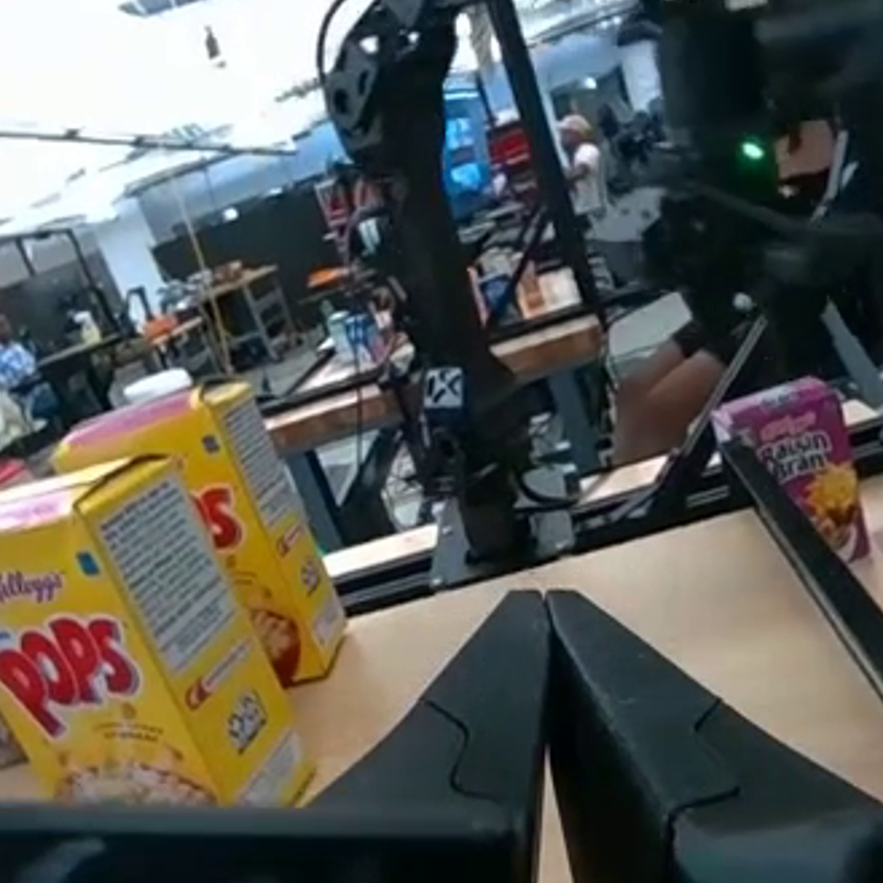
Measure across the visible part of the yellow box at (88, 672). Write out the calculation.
Actual size ≈ 8.5 cm
Edges: (0, 715), (240, 600)
Size in pixels = √((240 − 0)² + (715 − 600)²) = 266 px
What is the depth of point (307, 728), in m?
0.331
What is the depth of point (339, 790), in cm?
6.0
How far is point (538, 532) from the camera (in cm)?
75.4
